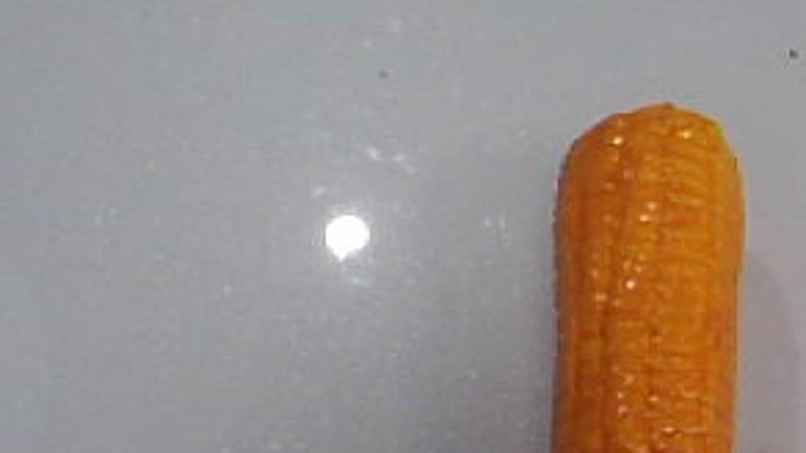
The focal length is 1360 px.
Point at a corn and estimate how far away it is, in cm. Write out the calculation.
Location: (650, 211)
Edges: (555, 410), (732, 415)
Apparent size = sqrt((732 - 555)^2 + (415 - 410)^2) = 177 px
Real size ≈ 3.6 cm
Distance = focal length * real size / apparent size = 1360 * 3.6 / 177 = 27.7 cm
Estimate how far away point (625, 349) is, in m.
0.273
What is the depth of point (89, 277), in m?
0.350
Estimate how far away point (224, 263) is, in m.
0.350
